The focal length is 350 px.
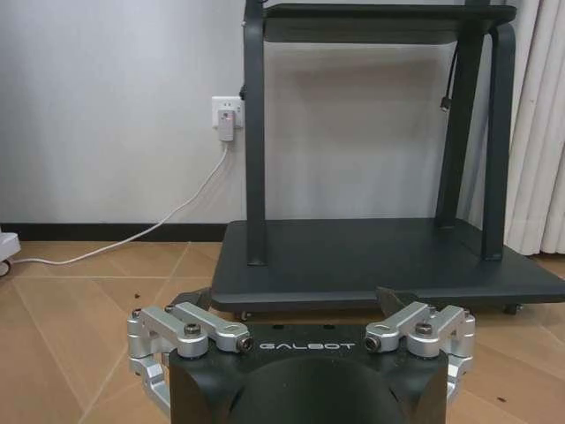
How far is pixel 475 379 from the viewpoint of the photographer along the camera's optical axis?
21.88 inches

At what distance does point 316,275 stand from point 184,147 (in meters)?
0.564

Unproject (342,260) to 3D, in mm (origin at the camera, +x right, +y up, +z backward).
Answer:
(144, -101, -776)

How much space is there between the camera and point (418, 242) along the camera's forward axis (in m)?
0.866

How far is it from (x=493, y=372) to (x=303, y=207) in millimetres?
635

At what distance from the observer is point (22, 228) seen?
107.4 centimetres

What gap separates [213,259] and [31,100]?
681mm

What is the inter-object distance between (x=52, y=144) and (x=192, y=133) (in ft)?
1.355

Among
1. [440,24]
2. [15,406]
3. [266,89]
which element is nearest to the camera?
[15,406]

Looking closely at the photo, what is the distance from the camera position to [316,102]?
0.970 metres

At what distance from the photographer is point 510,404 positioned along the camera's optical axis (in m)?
0.511

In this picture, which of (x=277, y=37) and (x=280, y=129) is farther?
(x=280, y=129)

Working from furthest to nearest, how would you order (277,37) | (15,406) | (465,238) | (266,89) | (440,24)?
(266,89)
(465,238)
(277,37)
(440,24)
(15,406)

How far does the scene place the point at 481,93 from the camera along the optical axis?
0.895 meters

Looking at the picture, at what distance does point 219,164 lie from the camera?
1012mm

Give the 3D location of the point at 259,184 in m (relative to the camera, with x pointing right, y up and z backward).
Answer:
(-0.037, 0.064, -0.721)

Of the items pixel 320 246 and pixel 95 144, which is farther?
pixel 95 144

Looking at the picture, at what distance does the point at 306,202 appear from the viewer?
1058mm

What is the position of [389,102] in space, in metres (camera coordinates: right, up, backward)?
(0.316, 0.319, -0.969)

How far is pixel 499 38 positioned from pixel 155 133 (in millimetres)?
870

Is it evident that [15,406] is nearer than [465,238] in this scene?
Yes

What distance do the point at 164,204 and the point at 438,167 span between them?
835 mm

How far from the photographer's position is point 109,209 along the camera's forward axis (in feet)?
3.500
